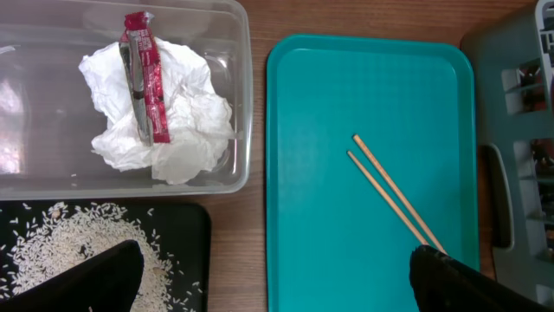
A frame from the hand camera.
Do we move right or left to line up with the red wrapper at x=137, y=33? left
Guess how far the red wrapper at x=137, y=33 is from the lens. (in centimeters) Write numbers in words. twenty-five centimetres
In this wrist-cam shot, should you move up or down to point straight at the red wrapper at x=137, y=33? up
